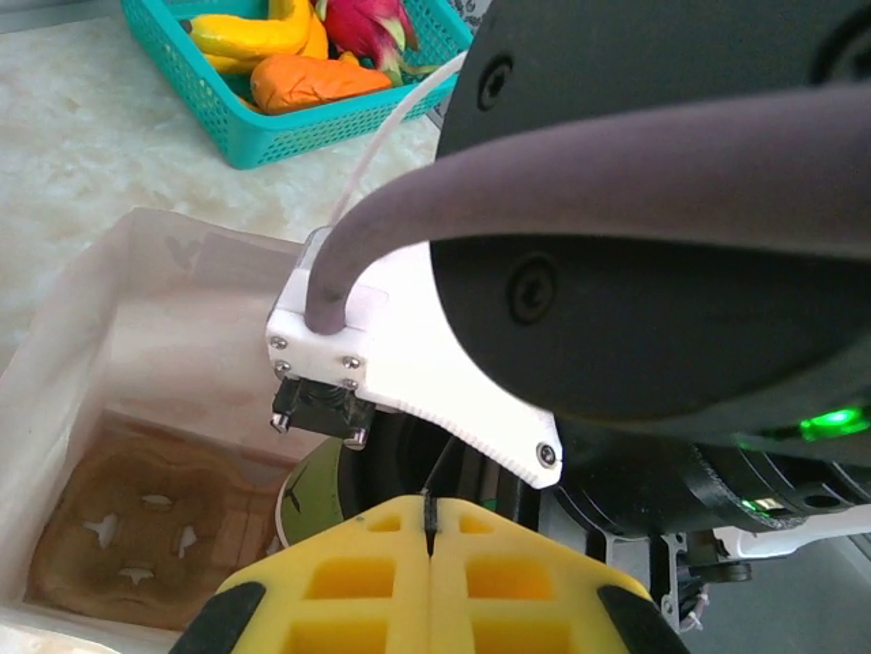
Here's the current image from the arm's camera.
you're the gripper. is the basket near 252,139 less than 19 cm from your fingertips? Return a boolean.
false

